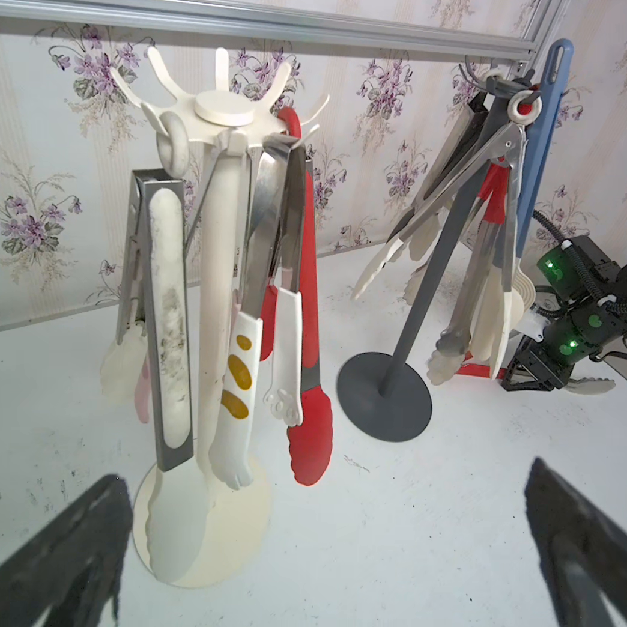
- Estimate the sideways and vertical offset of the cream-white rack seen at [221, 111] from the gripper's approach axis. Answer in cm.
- 4.7 centimeters to the left, 6.4 centimeters up
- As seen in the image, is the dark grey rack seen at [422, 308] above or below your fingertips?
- above
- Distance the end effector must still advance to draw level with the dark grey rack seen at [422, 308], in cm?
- 34.5 centimeters
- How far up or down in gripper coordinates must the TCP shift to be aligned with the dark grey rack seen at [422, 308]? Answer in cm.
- 17.4 centimeters down
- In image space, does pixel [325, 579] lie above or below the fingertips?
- below
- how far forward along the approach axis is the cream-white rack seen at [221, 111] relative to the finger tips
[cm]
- 12.2 centimeters
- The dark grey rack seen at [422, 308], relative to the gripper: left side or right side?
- right
